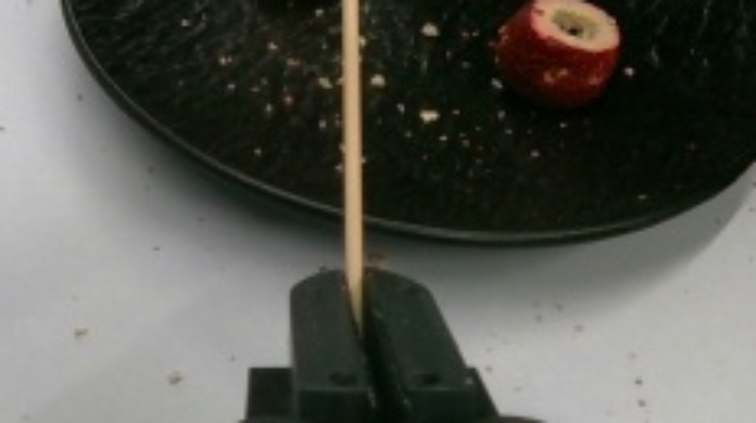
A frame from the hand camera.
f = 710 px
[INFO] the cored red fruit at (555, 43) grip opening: 0.031 meters
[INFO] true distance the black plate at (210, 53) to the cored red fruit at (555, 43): 0.091 meters
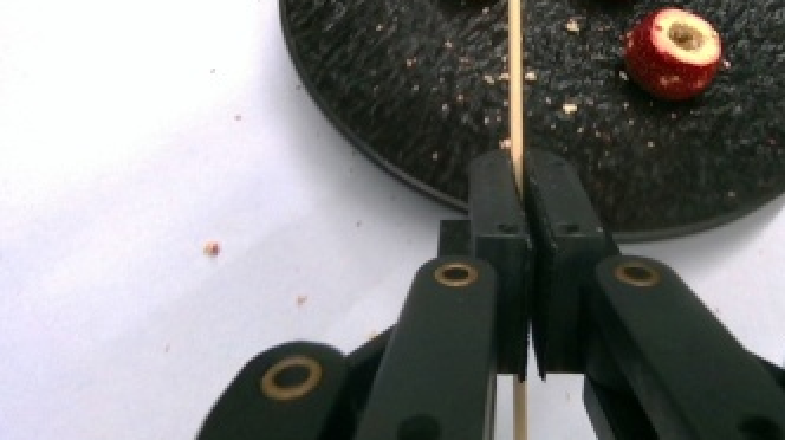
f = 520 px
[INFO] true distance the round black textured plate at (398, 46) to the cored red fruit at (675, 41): 0.098 meters
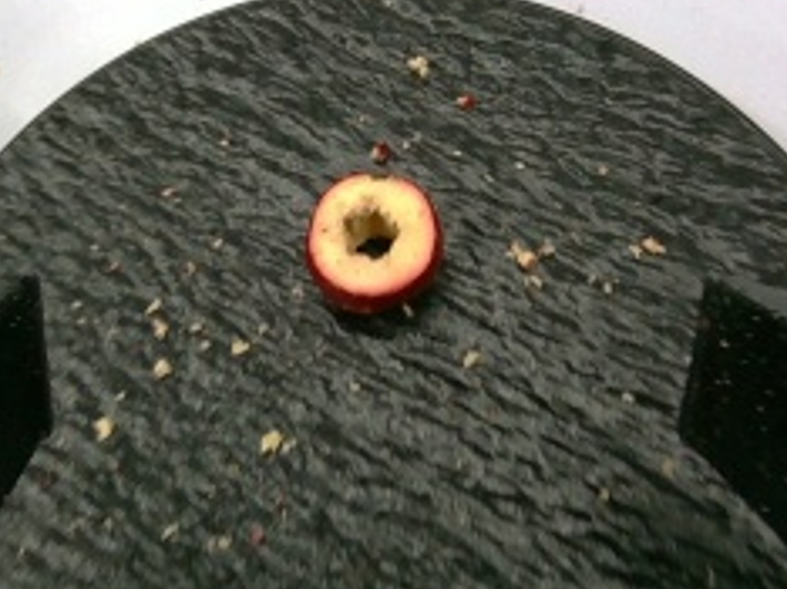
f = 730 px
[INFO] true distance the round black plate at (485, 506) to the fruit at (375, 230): 0.060 meters
